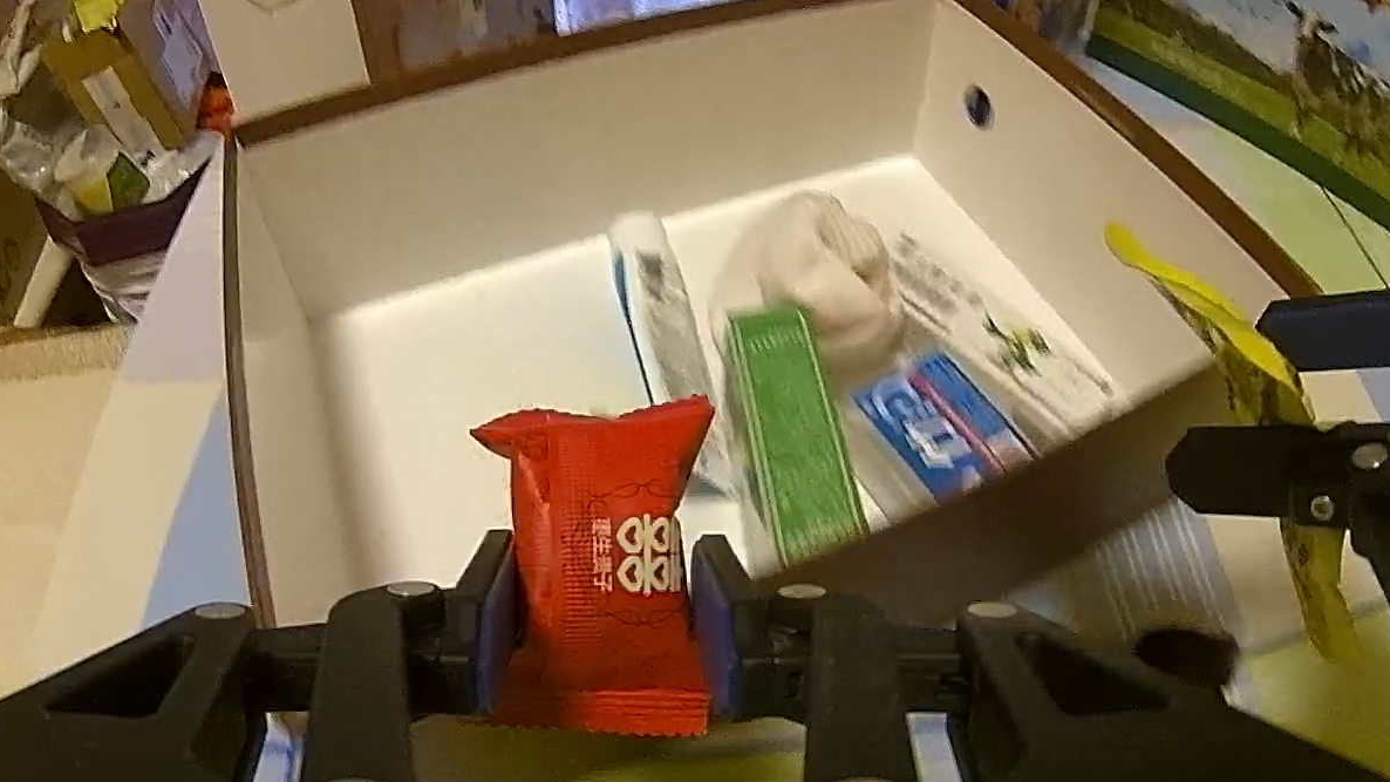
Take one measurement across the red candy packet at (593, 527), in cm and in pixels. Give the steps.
Real size ≈ 5.6 cm
Edge pixels: (593, 416), (593, 729)
Size in the image = 729 - 416 = 313 px
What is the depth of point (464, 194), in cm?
38.0
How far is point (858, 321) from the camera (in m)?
0.314
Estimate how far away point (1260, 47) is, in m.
0.427
